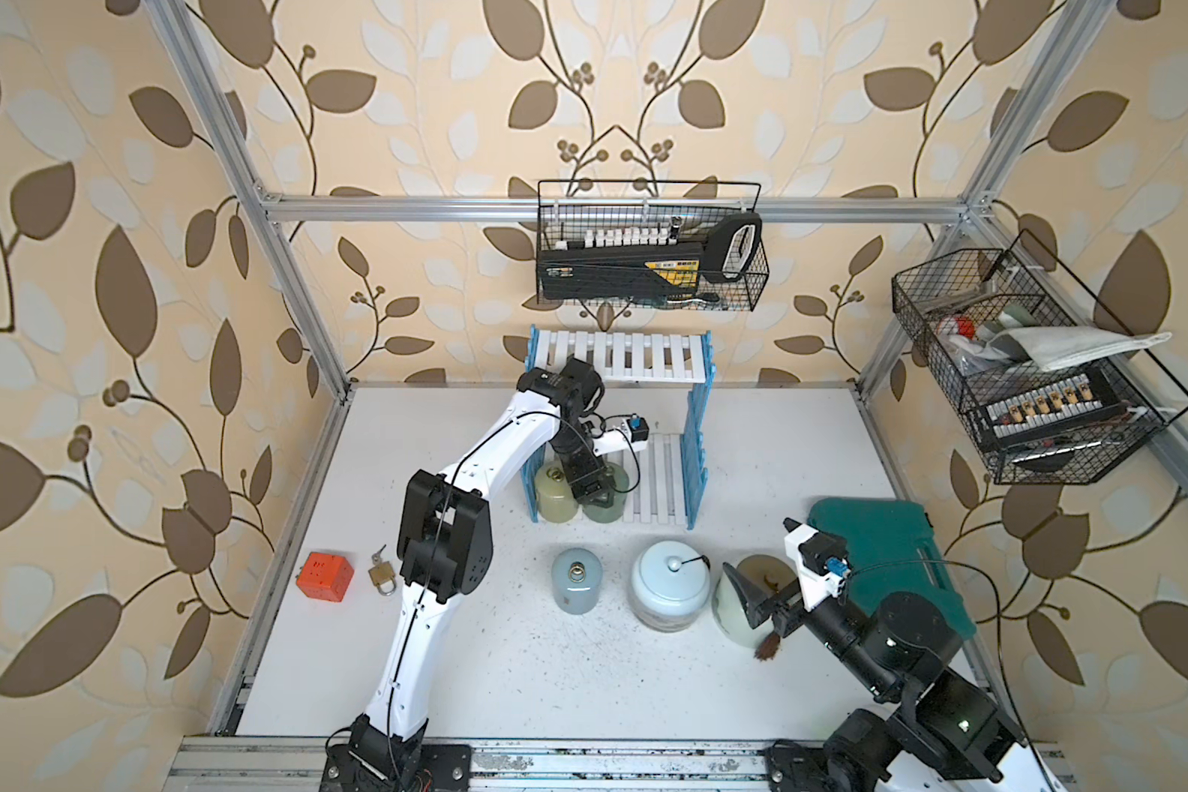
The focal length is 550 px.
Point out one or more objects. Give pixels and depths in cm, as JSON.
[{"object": "white folded paper", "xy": [1054, 348], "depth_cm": 64.7}, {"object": "socket bit set tray", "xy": [1075, 400], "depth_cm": 66.7}]
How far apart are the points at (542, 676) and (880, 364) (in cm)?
94.3
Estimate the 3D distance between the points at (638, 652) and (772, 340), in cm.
70.6
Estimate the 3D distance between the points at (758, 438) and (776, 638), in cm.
50.6
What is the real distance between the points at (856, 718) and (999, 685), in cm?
37.8
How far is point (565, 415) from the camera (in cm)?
71.7
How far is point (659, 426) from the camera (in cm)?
116.0
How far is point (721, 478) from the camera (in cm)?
108.5
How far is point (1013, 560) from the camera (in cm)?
86.3
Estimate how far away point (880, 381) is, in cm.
122.1
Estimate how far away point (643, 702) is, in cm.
82.4
